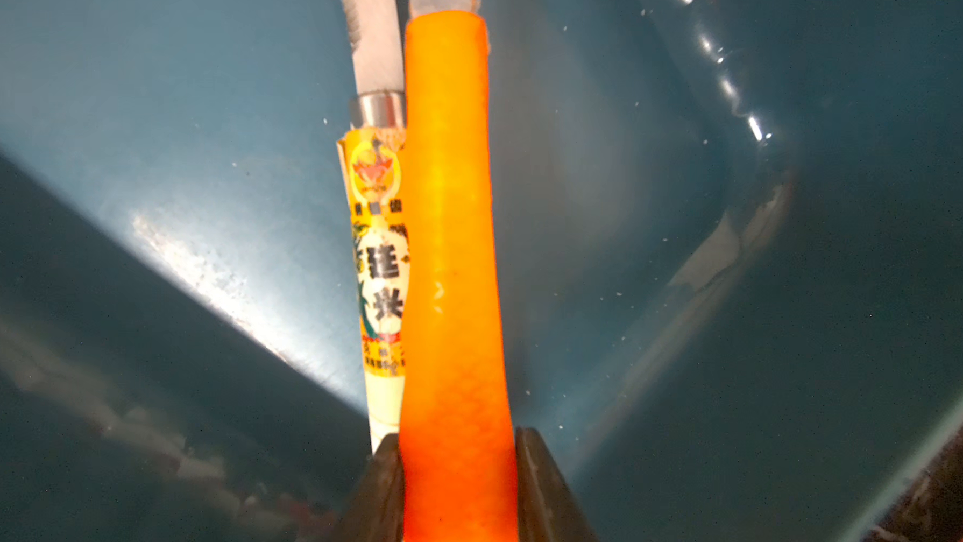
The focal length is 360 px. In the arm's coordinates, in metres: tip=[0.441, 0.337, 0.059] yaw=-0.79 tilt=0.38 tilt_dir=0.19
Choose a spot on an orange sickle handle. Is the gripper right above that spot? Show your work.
Orange sickle handle: at (457, 422)
Where the gripper would land: (463, 451)
Gap right in the image ~ -0.004 m
Gap up in the image ~ 0.017 m
Image right, in the arm's axes = (cos(yaw), sin(yaw)) = (cos(-0.79), sin(-0.79)) = (0.704, -0.710)
Image up, in the arm's axes = (-sin(yaw), cos(yaw)) = (0.710, 0.704)
Move = gap right * image right + gap up * image up = -0.004 * (0.704, -0.710) + 0.017 * (0.710, 0.704) = (0.009, 0.015) m
New position = tip + move = (0.441, 0.337) + (0.009, 0.015) = (0.450, 0.352) m
Length of the move = sqrt(0.009**2 + 0.015**2) = 0.017 m
Lined up (within 0.02 m)? 0.017 < 0.02, so yes
